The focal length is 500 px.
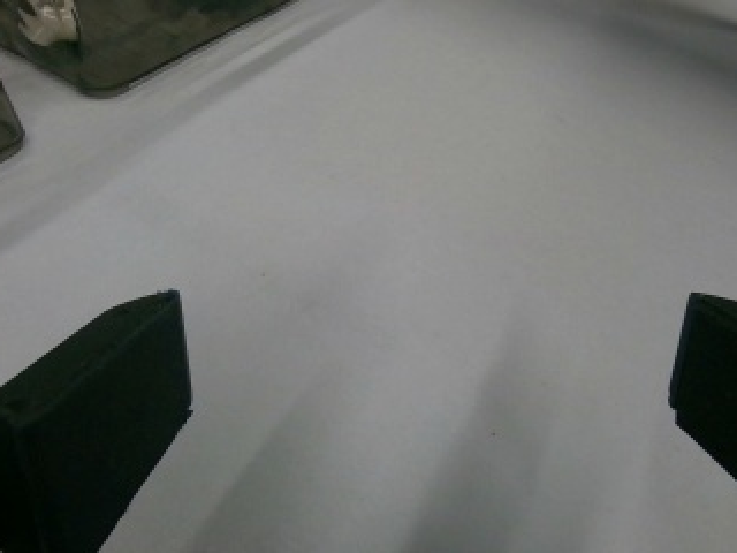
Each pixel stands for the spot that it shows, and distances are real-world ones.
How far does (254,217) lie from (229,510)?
90mm

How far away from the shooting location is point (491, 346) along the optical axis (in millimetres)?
148

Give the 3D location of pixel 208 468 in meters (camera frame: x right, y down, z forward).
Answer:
(-0.037, 0.044, 0.116)

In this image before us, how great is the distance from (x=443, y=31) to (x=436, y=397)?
217mm

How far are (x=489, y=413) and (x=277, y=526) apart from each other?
6.1cm

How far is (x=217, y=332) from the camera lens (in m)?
0.138

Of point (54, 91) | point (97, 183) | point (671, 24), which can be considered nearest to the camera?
point (97, 183)

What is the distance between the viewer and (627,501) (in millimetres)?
125

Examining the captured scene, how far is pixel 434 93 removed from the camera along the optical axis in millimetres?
230

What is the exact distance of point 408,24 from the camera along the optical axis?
270 millimetres

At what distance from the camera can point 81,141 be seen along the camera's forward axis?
0.176m

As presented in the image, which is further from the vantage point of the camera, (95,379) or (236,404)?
(236,404)

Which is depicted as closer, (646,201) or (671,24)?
(646,201)

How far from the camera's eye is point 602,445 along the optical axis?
0.133m

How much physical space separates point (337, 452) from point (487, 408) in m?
0.043

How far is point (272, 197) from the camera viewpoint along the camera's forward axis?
0.568 feet

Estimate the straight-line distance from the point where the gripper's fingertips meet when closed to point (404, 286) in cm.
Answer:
4.5

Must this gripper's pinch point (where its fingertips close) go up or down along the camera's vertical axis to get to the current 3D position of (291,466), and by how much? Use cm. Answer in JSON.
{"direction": "down", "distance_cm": 3.9}

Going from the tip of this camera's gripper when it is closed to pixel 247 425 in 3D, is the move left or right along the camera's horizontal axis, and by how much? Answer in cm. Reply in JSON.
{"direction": "left", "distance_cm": 4.4}

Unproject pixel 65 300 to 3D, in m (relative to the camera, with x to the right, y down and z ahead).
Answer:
(-0.082, 0.007, 0.137)

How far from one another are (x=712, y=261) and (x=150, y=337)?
0.199m

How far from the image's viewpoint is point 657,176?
0.217 meters

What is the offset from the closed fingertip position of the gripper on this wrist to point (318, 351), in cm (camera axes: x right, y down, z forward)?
(-2.8, 1.4, 2.6)

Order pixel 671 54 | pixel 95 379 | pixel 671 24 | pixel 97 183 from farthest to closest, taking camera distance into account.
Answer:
pixel 671 24
pixel 671 54
pixel 97 183
pixel 95 379

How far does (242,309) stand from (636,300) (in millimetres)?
130

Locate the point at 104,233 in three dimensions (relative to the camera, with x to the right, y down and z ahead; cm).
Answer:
(-8.0, -1.3, 15.3)

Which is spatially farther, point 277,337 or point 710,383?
point 277,337
